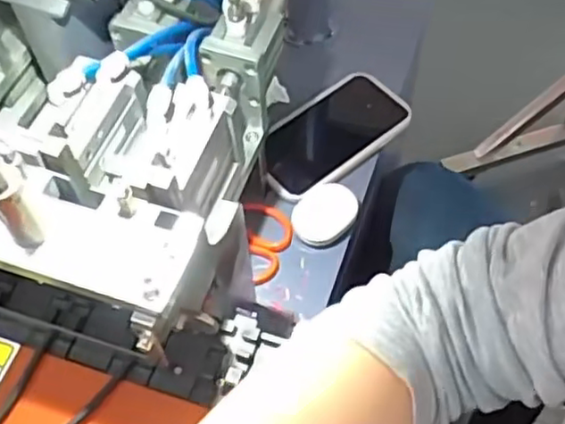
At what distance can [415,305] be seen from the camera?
305mm

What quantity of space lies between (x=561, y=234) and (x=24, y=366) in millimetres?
299

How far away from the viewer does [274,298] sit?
0.546 m

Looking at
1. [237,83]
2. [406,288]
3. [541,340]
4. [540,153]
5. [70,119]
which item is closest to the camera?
[541,340]

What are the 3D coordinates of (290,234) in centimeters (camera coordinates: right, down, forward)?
(0.7, 1.9, 56.8)

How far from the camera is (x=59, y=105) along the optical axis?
0.440 metres

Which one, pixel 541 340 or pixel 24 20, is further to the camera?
pixel 24 20

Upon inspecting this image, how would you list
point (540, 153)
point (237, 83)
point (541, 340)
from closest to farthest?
point (541, 340), point (237, 83), point (540, 153)

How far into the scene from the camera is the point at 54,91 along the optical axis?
43.7 centimetres

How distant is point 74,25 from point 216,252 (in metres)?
0.206

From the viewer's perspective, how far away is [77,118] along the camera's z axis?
1.460ft

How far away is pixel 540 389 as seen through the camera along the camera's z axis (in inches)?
11.59

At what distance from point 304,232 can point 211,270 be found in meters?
0.181

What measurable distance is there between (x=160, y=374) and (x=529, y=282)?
8.35 inches

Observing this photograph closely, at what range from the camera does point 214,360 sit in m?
0.383

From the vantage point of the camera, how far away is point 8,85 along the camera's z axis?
0.491m

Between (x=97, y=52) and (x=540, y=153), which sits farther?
(x=540, y=153)

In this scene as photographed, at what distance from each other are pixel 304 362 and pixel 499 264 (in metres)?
0.100

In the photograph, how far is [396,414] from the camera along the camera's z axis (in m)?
0.301

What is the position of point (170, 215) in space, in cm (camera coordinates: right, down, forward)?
(-6.4, 0.2, 39.2)

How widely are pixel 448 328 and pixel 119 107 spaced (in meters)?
0.270

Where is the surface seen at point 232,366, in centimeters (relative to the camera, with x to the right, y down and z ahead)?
(-2.8, 8.7, 37.7)

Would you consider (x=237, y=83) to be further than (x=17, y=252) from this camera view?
Yes
